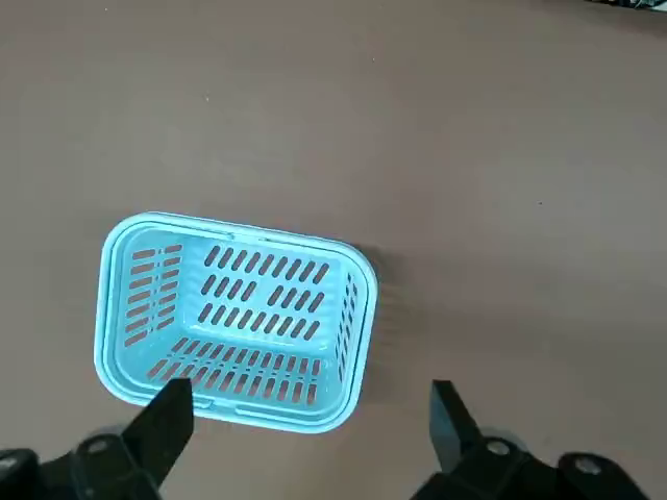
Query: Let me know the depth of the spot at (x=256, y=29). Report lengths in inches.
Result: About 23.6 inches
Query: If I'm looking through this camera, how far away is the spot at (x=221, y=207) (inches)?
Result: About 24.9 inches
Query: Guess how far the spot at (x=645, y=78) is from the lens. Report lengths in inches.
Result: About 23.3 inches
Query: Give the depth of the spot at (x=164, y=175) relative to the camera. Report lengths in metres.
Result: About 0.630 metres
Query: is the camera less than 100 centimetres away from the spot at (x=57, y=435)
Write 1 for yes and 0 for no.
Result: 1
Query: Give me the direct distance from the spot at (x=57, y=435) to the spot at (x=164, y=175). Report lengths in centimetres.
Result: About 48.6 centimetres
